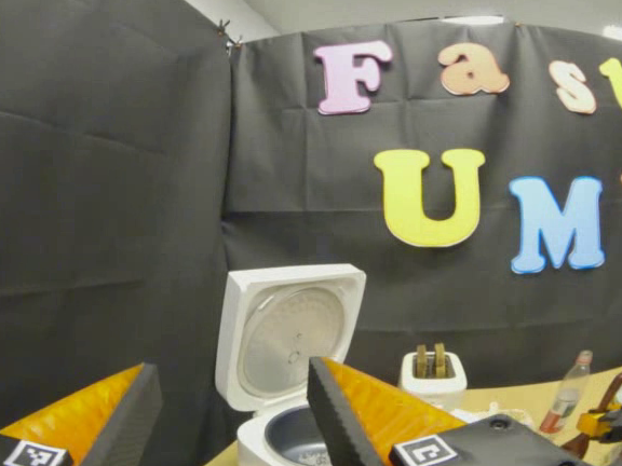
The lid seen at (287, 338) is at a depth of 0.502m.
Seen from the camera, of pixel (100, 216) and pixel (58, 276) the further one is pixel (100, 216).
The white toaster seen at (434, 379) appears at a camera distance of 0.620m.
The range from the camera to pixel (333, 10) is 2.544m.
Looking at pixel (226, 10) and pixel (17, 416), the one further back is pixel (226, 10).
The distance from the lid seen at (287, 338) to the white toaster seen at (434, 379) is 0.355m.
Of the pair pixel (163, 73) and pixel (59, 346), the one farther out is pixel (163, 73).
